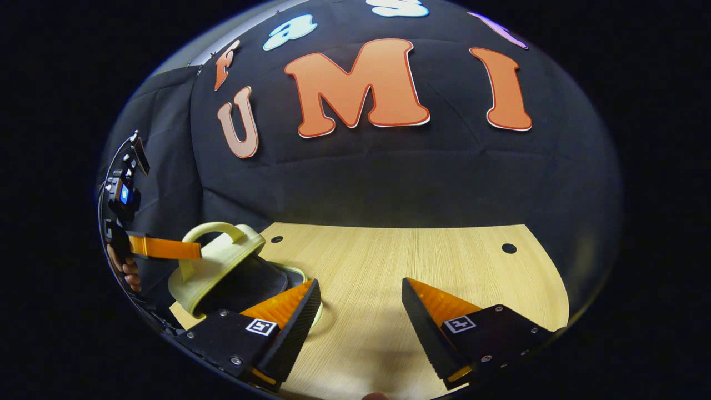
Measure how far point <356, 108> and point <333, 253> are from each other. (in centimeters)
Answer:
~48.9cm
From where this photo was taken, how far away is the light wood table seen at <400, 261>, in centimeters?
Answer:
~47.5cm
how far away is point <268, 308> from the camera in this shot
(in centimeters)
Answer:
~8.9cm
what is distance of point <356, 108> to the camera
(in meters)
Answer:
~0.390m
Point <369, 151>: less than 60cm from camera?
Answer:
yes
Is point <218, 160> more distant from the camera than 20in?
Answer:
yes
